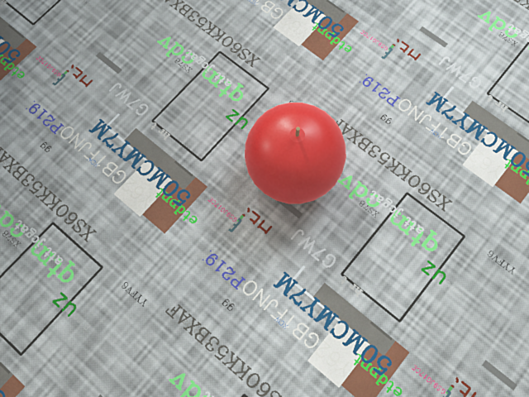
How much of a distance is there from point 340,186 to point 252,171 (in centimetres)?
7.8

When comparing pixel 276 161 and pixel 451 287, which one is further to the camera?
pixel 451 287

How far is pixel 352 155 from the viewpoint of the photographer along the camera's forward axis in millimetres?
445

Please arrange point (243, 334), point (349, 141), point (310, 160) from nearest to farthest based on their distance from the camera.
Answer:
point (310, 160) < point (243, 334) < point (349, 141)

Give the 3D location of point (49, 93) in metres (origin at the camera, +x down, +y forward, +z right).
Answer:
(-0.084, 0.463, -0.173)

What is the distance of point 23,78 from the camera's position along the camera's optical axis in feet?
1.533

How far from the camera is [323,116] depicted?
0.392m

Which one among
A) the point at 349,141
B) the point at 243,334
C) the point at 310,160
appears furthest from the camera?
the point at 349,141

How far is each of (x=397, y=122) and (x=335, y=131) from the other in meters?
0.086

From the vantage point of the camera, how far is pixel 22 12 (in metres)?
0.485

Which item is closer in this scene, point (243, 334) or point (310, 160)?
point (310, 160)

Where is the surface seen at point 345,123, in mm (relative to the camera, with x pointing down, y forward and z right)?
(-59, 453, 64)

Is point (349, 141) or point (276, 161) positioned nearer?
point (276, 161)

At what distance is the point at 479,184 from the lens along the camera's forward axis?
43.8cm

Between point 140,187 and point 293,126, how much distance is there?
133mm

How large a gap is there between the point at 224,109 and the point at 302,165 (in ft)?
0.360

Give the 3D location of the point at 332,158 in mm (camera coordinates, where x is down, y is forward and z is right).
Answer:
(-27, 385, 46)

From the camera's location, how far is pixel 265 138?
38.4 centimetres

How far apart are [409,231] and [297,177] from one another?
105mm

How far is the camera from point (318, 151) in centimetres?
37.9

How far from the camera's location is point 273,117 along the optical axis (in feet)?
1.277

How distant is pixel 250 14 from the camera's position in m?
0.483

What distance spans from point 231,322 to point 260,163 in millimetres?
116
